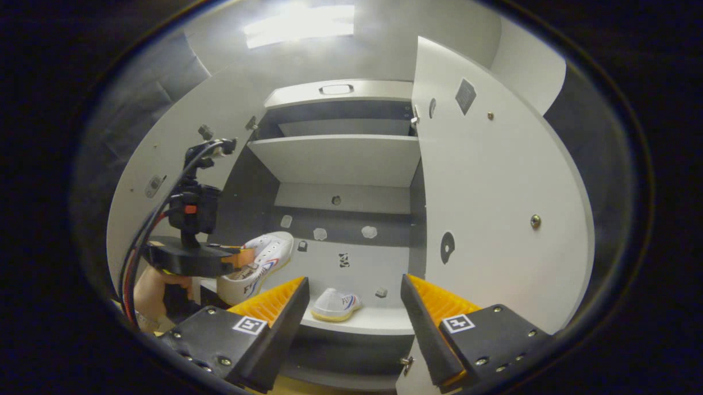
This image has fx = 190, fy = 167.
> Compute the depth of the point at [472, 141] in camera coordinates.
~0.147 metres
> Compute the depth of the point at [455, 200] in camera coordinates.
~0.190 metres
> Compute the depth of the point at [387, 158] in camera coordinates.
~0.498 metres
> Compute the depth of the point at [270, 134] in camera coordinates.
~0.582 metres
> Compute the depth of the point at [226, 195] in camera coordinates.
~0.414 metres
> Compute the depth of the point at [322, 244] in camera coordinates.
~0.586 metres
